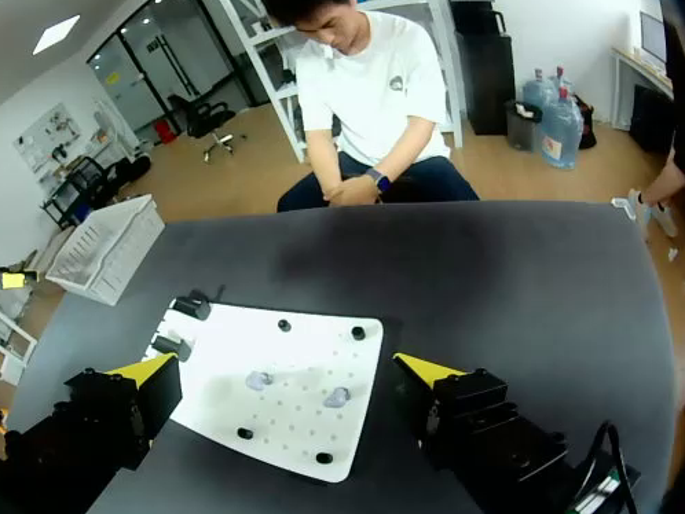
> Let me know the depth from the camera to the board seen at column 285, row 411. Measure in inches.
Approximately 9.4 inches
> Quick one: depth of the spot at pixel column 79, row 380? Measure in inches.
Approximately 2.1 inches
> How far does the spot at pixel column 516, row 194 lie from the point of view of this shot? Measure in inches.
Approximately 53.1 inches
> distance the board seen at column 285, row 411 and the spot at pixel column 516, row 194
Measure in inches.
Approximately 61.8 inches
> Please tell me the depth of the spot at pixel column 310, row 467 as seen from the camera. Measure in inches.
Approximately 7.8 inches
